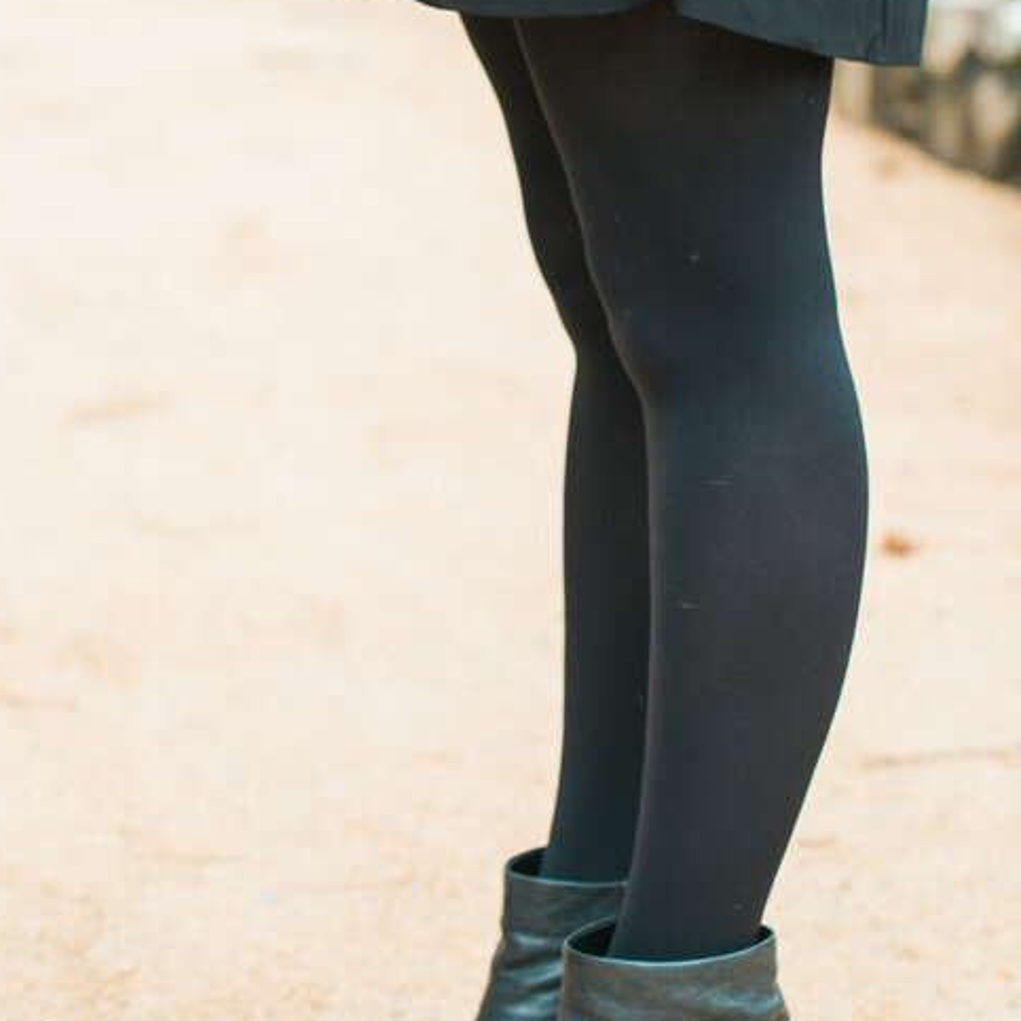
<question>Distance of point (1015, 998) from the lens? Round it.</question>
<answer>199 centimeters</answer>
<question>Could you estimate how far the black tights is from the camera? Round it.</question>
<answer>167 centimeters</answer>
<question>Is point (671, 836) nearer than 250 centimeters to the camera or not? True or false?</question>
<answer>true</answer>
